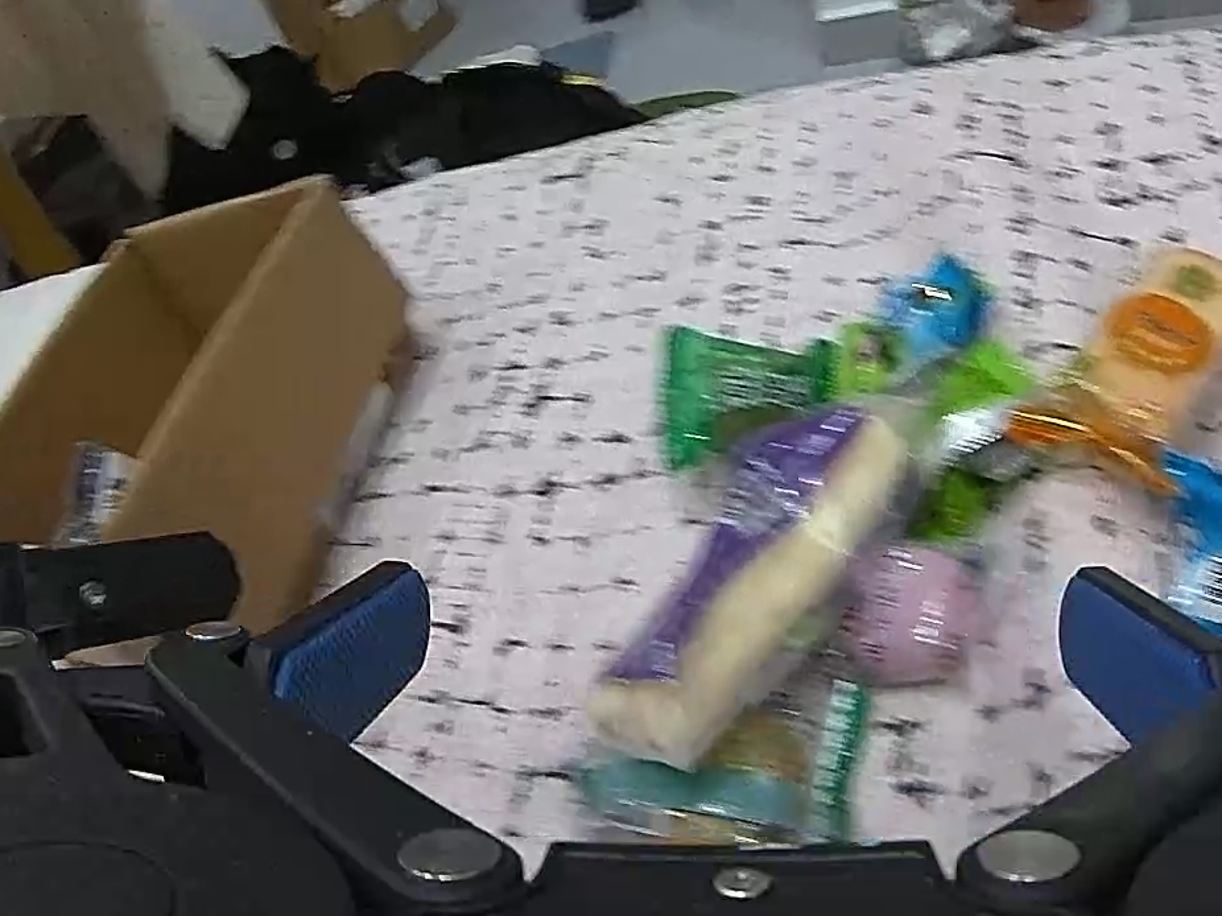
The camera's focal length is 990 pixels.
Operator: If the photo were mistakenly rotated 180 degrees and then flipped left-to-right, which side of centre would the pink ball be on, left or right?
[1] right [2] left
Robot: [1] right
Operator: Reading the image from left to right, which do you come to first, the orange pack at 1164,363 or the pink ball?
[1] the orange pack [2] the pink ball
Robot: [2] the pink ball
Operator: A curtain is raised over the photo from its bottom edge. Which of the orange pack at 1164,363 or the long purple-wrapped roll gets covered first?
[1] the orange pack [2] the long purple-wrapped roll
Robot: [2] the long purple-wrapped roll
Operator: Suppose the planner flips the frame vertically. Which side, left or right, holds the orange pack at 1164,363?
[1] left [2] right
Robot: [2] right
